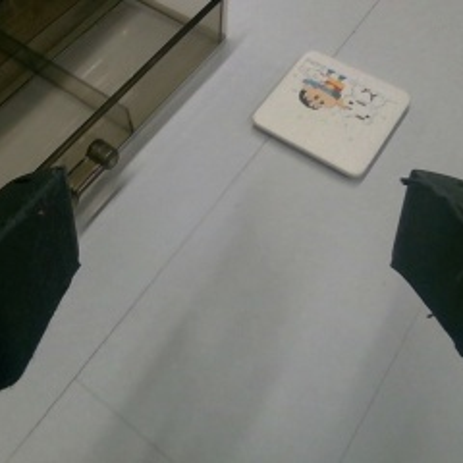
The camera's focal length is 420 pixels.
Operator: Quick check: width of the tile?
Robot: approx. 5.8 cm
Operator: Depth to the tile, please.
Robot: approx. 19.5 cm
